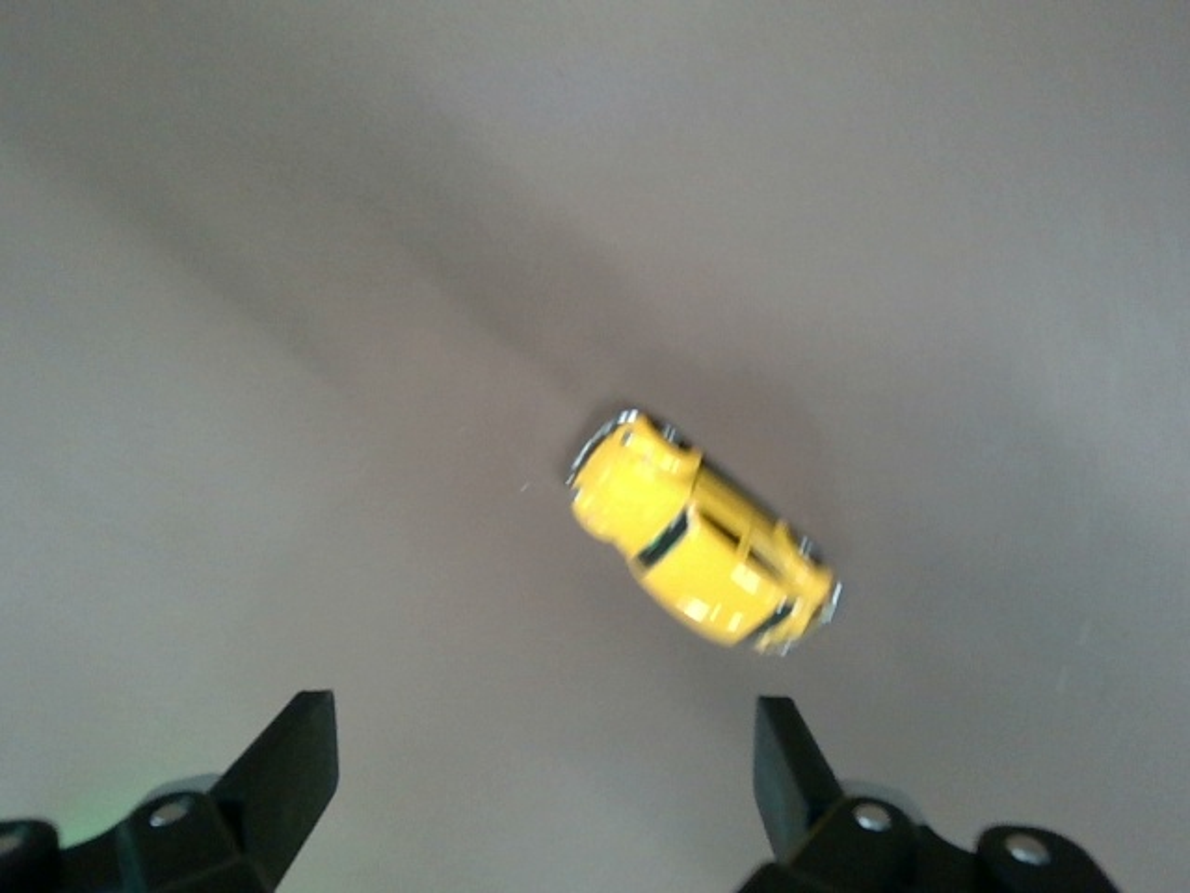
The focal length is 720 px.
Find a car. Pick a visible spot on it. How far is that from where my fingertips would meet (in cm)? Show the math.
Where the fingertips would meet: at (552, 711), depth ≈ 16.4 cm
Car: at (705, 529), depth ≈ 25.1 cm
Forward = object depth - fingertip depth = 25.1 - 16.4 = 8.7 cm
Right of the fingertips ≈ 4.8 cm
Down from the fingertips ≈ -3.2 cm
Total distance = √(forward² + right² + down²) = √(8.7² + 4.8² + (-3.2)²) = 10.4 cm
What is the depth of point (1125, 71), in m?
0.201
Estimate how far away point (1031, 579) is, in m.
0.265
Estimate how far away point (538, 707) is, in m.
0.339
